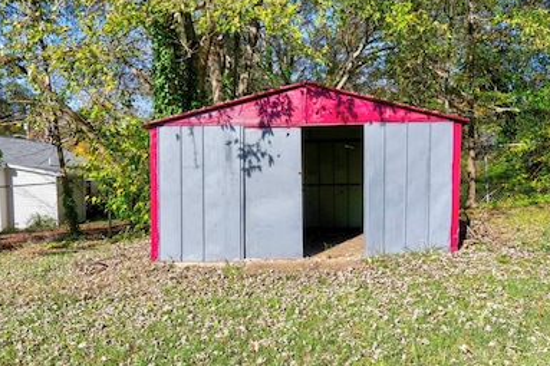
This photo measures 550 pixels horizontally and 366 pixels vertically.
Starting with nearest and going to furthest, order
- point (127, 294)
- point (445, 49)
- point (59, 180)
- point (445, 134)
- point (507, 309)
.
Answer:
point (507, 309), point (127, 294), point (445, 134), point (445, 49), point (59, 180)

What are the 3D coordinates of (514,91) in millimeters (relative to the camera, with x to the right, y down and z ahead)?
(6870, -2622, 12922)

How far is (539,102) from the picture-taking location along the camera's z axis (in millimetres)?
12721

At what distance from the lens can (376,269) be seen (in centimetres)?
654

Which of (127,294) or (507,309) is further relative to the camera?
(127,294)

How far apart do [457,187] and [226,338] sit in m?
4.75

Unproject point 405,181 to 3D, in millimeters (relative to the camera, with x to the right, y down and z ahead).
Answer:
(2114, -20, 7372)

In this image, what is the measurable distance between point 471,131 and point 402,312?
395 inches

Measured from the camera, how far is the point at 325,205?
11.3m

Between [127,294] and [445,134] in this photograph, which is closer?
[127,294]

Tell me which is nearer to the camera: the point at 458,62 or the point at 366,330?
the point at 366,330

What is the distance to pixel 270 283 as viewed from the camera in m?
6.07

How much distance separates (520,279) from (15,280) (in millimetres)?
6877

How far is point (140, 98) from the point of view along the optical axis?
1311 centimetres

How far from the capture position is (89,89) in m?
8.05

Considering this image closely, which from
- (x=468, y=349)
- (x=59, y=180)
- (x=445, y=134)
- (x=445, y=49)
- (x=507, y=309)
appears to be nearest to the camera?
(x=468, y=349)

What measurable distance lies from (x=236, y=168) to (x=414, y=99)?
8209mm

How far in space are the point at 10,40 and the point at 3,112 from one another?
3.90 meters

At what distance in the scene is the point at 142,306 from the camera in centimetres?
536

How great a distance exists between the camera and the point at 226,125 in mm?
7540

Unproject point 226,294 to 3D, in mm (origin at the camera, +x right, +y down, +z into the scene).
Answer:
(-571, 1350, 5653)

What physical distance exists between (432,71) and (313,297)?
958cm

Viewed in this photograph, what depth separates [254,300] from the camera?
5.32 metres
